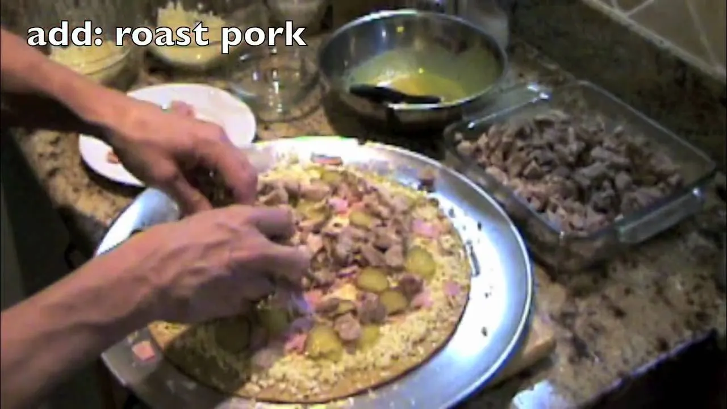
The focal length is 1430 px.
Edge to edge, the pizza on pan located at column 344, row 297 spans 0.3m.
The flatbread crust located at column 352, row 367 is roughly 0.3m across.
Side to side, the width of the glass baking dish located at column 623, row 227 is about 0.2m.
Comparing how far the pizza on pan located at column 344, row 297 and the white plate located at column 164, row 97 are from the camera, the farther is the white plate.
